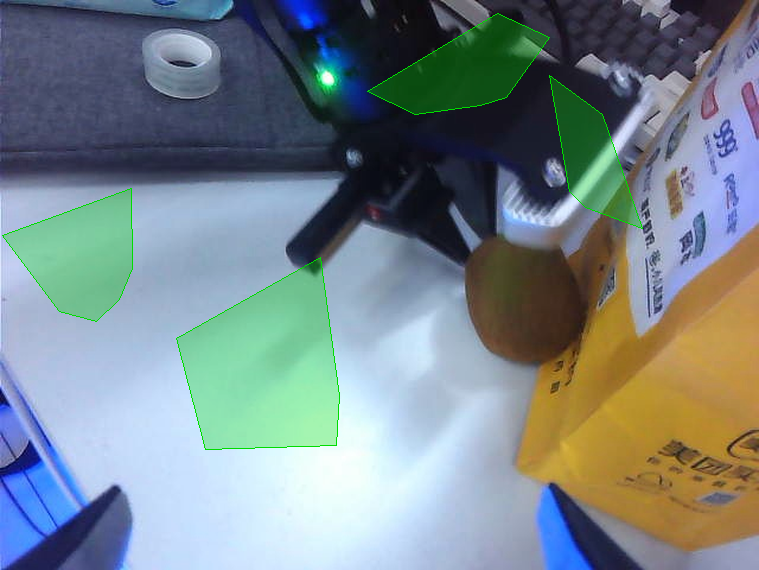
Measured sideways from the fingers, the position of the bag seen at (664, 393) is 10.1 centimetres right.
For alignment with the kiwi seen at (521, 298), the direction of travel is right.
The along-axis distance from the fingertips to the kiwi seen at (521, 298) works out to 16.0 centimetres.
